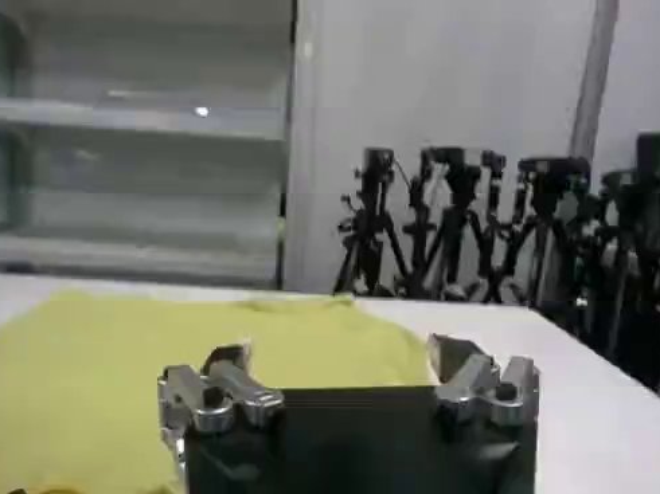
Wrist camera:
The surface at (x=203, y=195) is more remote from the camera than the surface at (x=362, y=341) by 1.0m.
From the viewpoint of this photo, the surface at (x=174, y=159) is 1.5m away.
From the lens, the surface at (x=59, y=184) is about 1.5m away.
